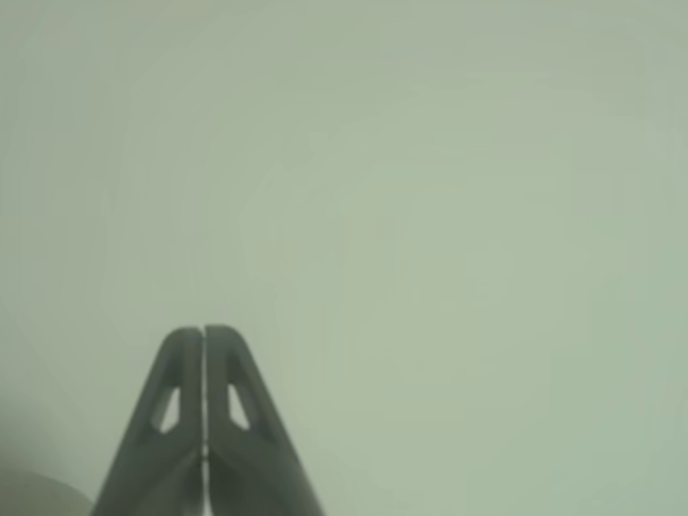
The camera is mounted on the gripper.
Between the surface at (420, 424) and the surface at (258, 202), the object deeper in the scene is the surface at (420, 424).
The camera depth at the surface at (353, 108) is 63.7cm.
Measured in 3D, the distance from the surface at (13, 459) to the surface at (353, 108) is 65.9cm.
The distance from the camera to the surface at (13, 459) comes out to 82.4cm.
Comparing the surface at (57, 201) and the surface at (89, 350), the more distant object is the surface at (89, 350).
